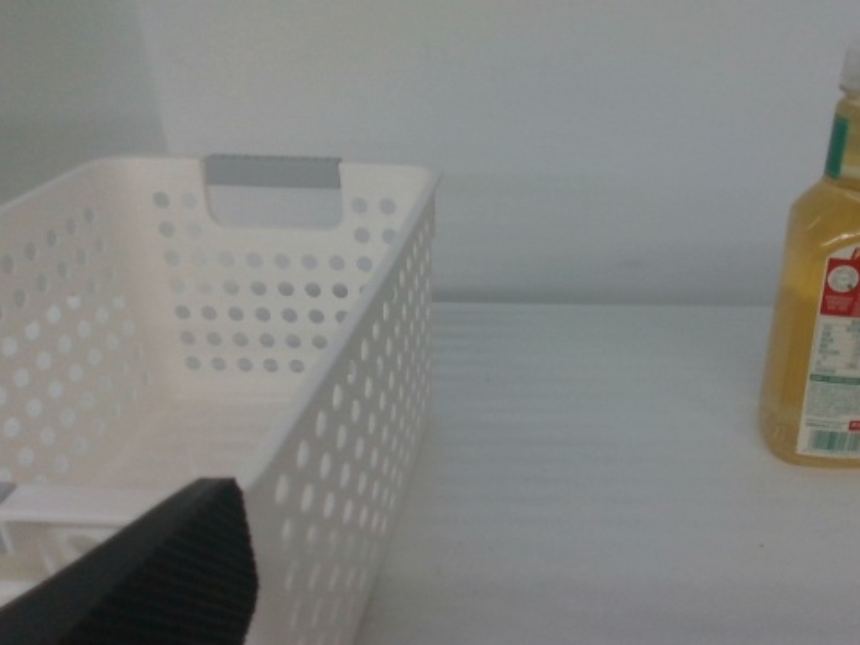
Query: If the juice bottle at pixel column 851, row 269 were nudged slightly leftward in the image, would it get farther sideways from the dustbin at pixel column 196, row 361?
Result: no
Query: In 'from the camera, the juice bottle at pixel column 851, row 269 is on the ___ of the dustbin at pixel column 196, row 361', which option is correct, left or right?
Result: right
